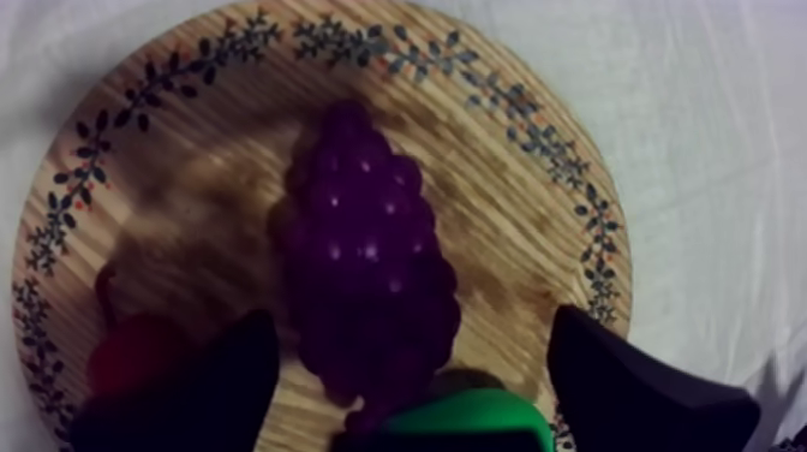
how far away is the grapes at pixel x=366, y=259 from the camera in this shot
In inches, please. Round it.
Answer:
The depth is 6 inches.
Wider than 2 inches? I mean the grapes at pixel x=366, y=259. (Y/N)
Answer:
Y
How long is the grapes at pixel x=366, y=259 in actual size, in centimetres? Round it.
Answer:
My estimate is 10 centimetres.
